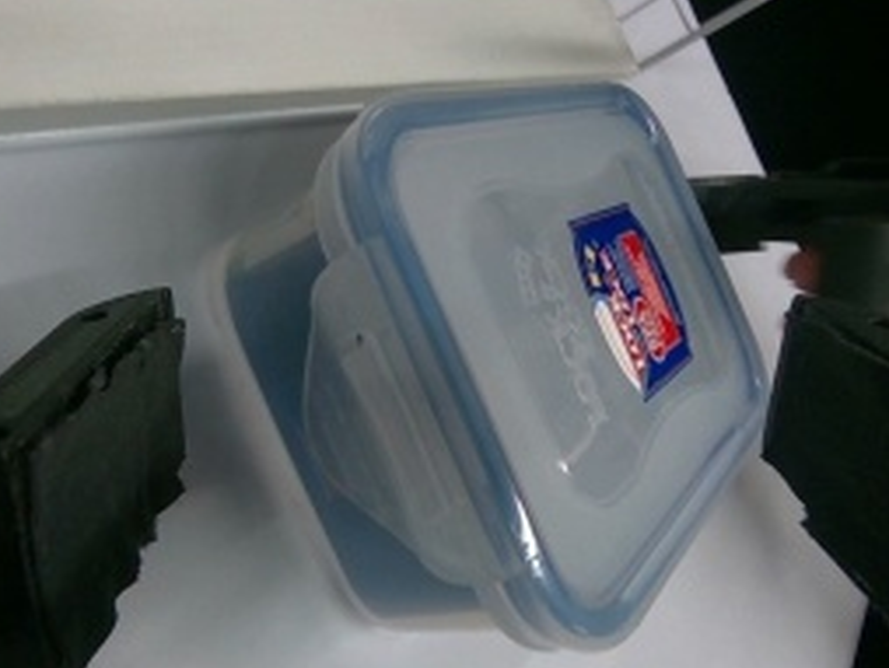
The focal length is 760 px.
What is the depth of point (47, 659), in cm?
6.7
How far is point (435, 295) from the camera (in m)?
0.110
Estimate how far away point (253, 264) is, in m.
0.133
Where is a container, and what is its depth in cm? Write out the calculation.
Location: (523, 424)
Edges: (391, 97), (627, 632)
Span in the image = sqrt((627 - 391)^2 + (632 - 97)^2) = 585 px
Actual span: about 9.1 cm
Depth = focal length * actual span / span in the image = 760 * 9.1 / 585 = 11.8 cm
